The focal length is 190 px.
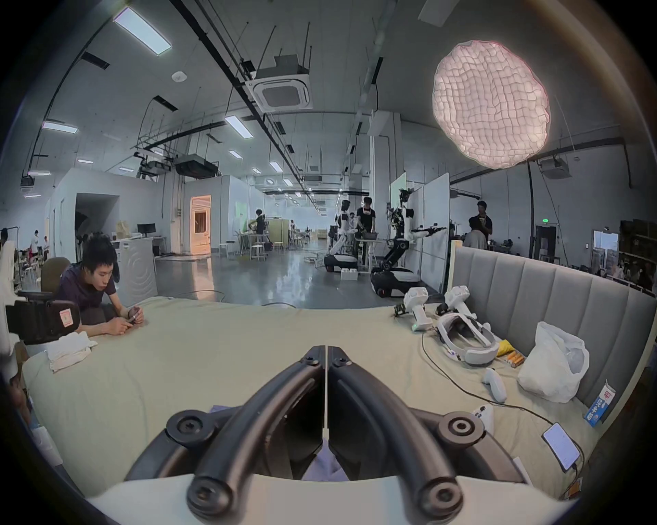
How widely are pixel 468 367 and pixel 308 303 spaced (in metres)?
2.056

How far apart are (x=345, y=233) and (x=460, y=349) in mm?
3546

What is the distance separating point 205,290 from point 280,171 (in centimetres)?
579.0

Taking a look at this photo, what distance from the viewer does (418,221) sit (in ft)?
10.796

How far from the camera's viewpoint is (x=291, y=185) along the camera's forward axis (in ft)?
23.178

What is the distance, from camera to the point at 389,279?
8.229 ft

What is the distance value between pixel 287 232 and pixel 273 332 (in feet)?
19.678

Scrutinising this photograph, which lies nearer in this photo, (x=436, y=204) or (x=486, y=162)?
(x=486, y=162)

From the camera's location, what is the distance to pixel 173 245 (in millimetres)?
5523

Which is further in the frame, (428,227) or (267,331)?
(428,227)

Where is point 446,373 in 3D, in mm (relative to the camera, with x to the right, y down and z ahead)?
(366, 346, 470)

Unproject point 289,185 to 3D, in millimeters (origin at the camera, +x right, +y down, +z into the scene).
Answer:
(-1537, -3007, 7096)

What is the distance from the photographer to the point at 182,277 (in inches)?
127.73

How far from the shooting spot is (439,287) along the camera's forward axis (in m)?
2.519

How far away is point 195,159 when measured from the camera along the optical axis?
4671 mm

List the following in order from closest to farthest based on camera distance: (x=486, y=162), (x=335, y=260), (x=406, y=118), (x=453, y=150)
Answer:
1. (x=486, y=162)
2. (x=335, y=260)
3. (x=406, y=118)
4. (x=453, y=150)

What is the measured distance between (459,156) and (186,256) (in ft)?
33.927

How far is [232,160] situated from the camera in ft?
20.085

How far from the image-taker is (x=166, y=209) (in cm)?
520.3

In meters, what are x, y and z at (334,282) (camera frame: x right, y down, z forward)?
(0.100, 0.340, 3.422)

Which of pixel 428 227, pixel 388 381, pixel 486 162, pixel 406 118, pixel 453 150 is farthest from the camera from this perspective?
pixel 453 150

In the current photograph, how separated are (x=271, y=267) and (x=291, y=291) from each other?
5.893 feet

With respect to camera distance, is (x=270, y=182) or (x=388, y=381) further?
(x=270, y=182)
